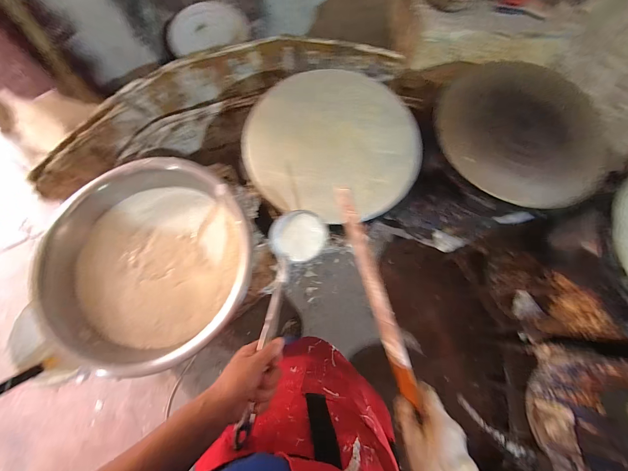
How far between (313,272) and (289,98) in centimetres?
92.0

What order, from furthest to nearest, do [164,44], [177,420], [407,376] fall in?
[164,44]
[407,376]
[177,420]

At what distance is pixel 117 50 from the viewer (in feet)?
4.11

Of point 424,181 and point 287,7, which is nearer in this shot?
point 424,181

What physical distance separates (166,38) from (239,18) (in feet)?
1.10

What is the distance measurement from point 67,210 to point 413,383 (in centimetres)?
84.4

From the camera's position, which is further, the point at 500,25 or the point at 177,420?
the point at 500,25

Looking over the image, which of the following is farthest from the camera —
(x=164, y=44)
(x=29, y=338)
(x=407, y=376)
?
(x=164, y=44)

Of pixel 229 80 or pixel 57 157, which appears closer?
pixel 57 157

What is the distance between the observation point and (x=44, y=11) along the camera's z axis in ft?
3.46

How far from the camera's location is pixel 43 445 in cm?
130.5

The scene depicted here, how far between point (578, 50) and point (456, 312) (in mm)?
1187

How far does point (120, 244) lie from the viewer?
73.2 centimetres

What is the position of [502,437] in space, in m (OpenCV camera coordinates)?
(0.824, 0.881, 1.202)

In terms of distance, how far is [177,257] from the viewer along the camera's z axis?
735 mm

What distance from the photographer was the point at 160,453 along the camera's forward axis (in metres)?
0.29

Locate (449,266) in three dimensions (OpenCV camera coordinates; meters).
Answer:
(0.693, 0.157, 1.405)

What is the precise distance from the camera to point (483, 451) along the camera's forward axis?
1.14 meters

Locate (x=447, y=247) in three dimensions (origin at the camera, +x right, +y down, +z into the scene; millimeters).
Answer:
(425, 38, 874)

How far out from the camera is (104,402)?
1.28m

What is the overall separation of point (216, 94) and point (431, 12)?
2.265 feet

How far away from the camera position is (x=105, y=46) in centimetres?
123.6

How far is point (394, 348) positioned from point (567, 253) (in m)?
0.61
